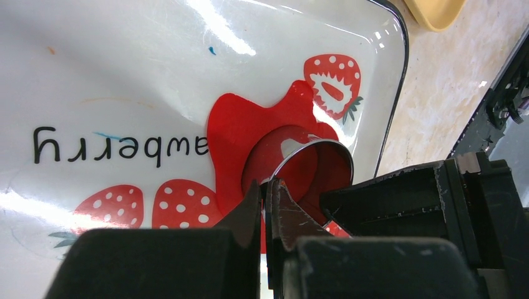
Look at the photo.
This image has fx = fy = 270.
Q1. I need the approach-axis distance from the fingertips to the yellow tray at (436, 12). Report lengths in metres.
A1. ~0.160 metres

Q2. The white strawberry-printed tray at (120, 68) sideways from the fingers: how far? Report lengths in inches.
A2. left 2.6 inches

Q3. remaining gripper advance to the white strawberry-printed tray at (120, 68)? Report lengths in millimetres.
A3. ~23 millimetres

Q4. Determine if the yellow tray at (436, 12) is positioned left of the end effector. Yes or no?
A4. no

